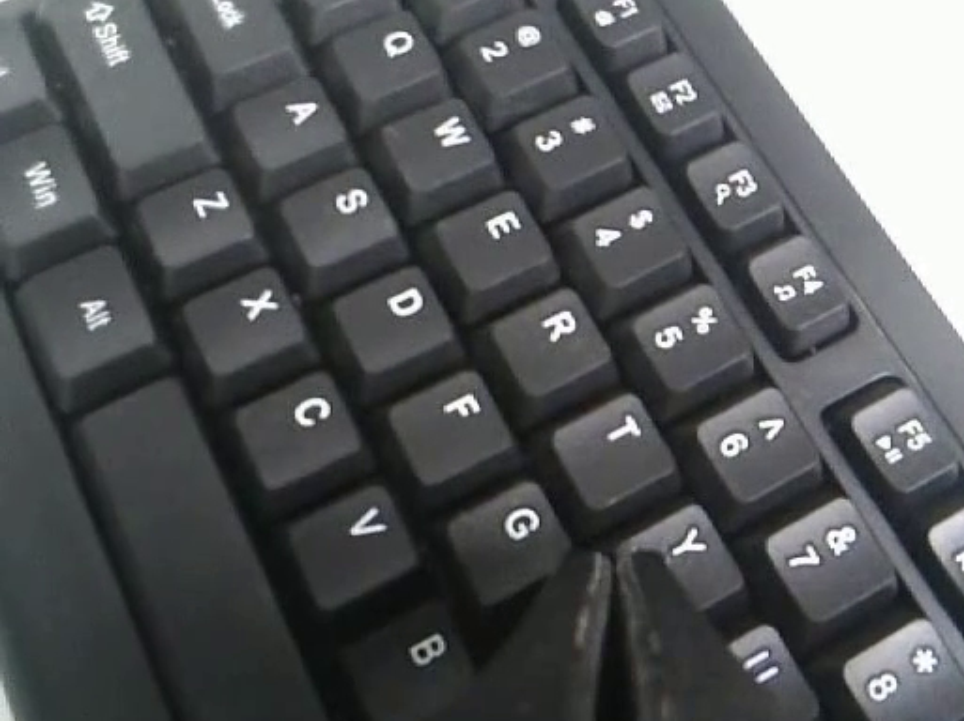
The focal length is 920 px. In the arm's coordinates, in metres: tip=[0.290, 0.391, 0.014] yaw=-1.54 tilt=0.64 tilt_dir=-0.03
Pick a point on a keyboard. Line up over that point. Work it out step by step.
Keyboard: pixel (410, 301)
Where the gripper would land: (610, 670)
Error right in the picture ≈ -0.030 m
Error up in the picture ≈ 0.053 m
Picture right, in the arm's axes = (cos(yaw), sin(yaw)) = (cos(-1.54), sin(-1.54)) = (0.031, -1.000)
Picture up, in the arm's axes = (-sin(yaw), cos(yaw)) = (1.000, 0.031)
Move = error right × picture right + error up × picture up = -0.030 × (0.031, -1.000) + 0.053 × (1.000, 0.031) = (0.052, 0.032) m
New position = tip + move = (0.290, 0.391) + (0.052, 0.032) = (0.342, 0.423) m
Length of the move = √(0.052² + 0.032²) = 0.061 m
Lined up before moving (within 0.02 m)? 0.061 ≥ 0.02, so no
